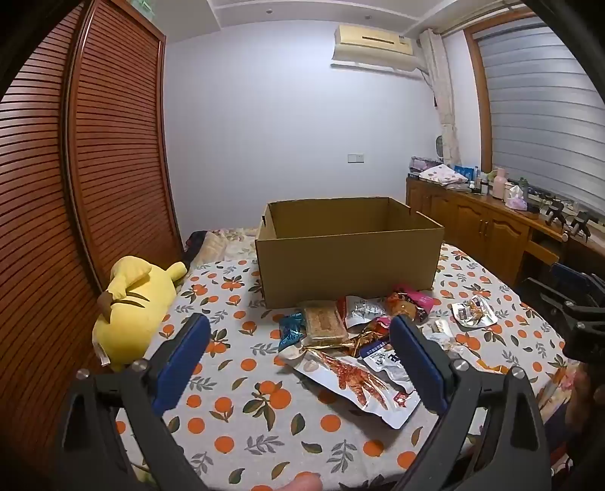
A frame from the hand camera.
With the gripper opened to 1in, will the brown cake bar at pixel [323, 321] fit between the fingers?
no

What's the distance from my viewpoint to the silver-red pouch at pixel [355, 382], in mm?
About 211mm from the camera.

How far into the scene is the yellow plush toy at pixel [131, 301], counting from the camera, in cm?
The camera is 46.0cm from the yellow plush toy at pixel [131, 301].

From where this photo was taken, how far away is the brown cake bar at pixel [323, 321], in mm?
About 306mm from the camera.

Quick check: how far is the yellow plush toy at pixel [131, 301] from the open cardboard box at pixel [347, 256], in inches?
20.5in

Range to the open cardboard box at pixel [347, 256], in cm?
It's about 33.3cm away.

